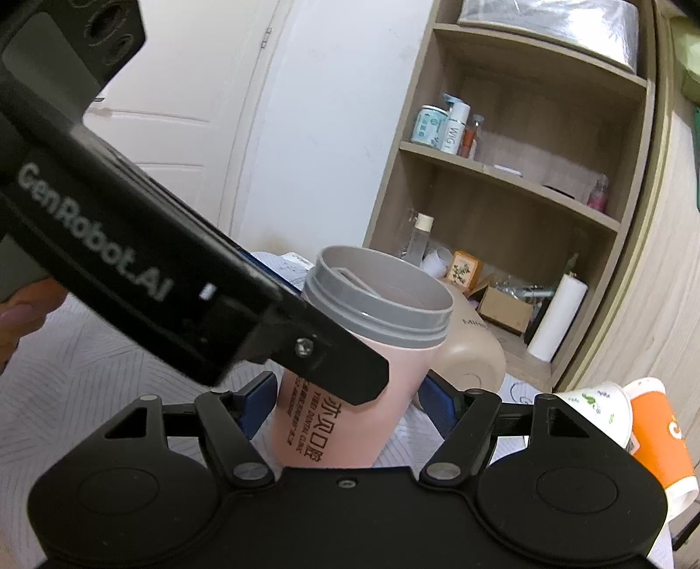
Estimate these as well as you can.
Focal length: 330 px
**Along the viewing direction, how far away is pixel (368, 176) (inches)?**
41 in

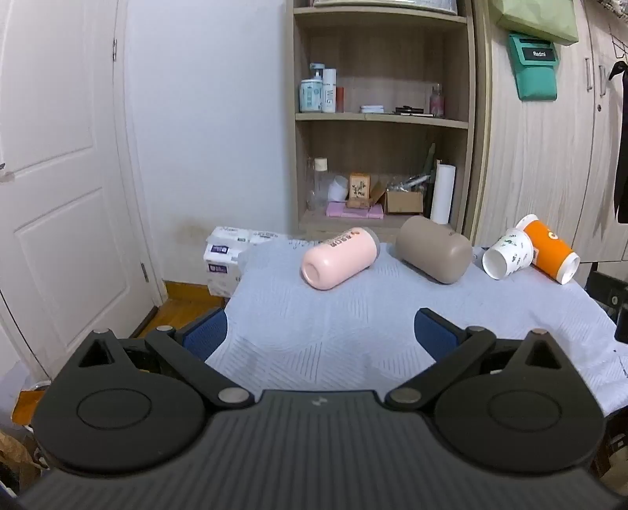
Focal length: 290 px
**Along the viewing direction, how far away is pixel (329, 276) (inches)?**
15 in

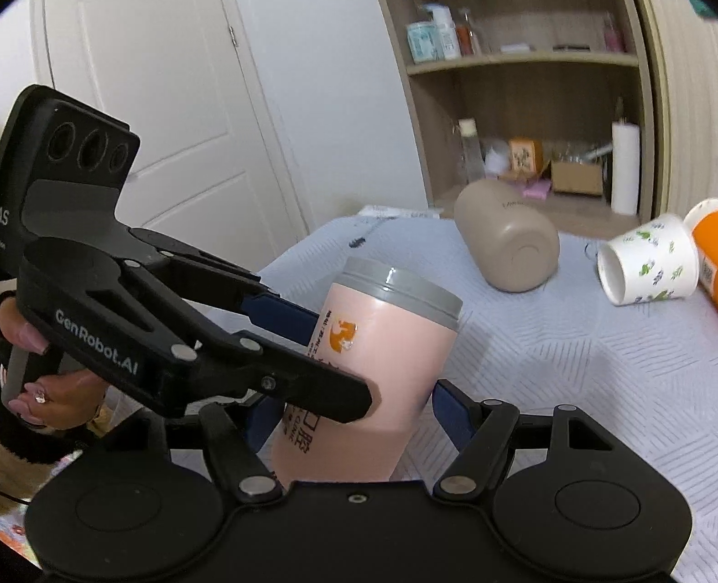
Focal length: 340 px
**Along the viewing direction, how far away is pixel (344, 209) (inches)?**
56 in

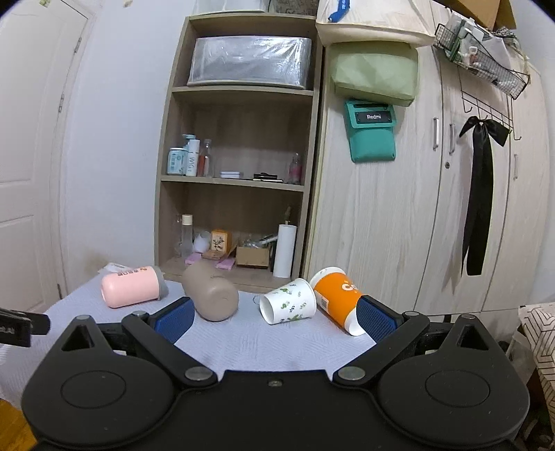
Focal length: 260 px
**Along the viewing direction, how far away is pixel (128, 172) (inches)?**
43 in

